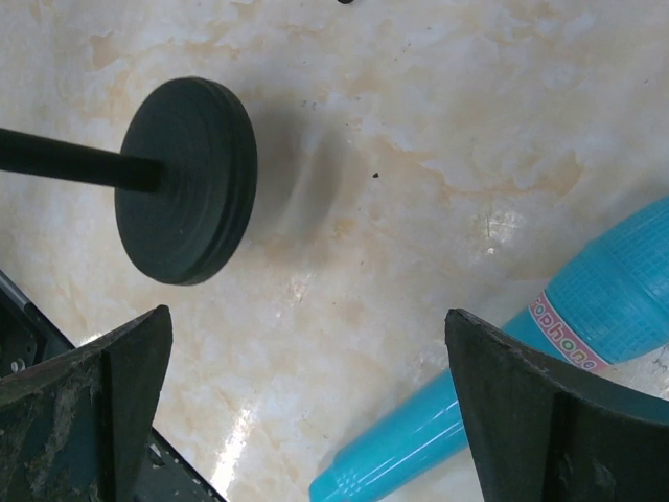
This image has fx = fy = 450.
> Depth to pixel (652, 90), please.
18.8 centimeters
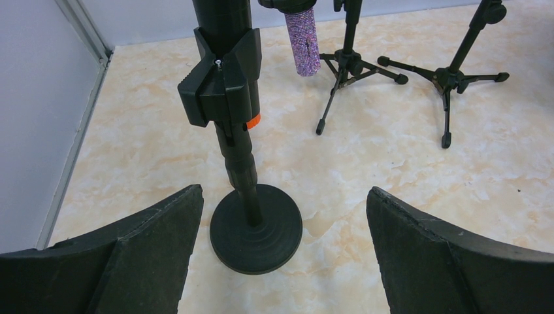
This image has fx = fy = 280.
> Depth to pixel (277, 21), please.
63.6 centimeters
